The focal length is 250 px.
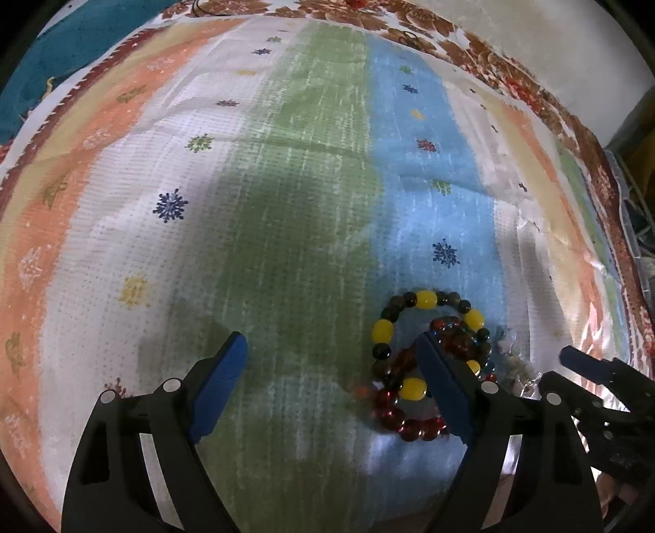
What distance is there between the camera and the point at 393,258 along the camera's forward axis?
0.156 m

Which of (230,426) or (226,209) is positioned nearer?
(230,426)

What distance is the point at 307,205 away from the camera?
0.154m

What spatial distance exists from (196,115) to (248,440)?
23.1 cm

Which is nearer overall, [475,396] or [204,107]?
[475,396]

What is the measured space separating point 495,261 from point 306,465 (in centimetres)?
19.6

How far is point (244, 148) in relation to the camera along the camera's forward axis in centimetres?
15.7

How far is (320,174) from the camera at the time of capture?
6.48 inches

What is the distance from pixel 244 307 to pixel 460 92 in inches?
16.89

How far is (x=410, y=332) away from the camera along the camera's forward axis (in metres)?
0.142

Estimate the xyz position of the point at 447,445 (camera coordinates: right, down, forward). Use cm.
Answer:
(7.3, 11.0, 11.9)

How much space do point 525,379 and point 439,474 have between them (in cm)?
9.5

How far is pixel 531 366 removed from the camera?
0.141m

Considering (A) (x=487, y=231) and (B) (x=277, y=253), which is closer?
(B) (x=277, y=253)

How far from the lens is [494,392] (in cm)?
6.5

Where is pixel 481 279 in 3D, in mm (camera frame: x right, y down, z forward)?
(113, 6, 166)

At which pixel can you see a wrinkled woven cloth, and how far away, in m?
(310, 172), 0.163 m

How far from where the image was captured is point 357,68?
0.236m
